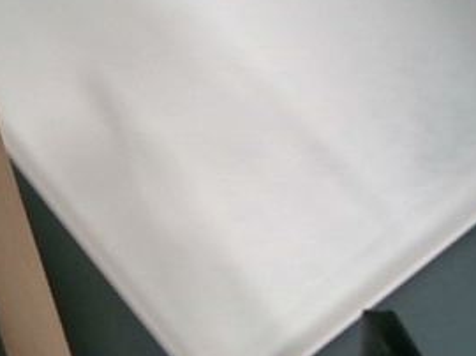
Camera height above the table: 14.9 in
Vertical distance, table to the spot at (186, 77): 0.0 in
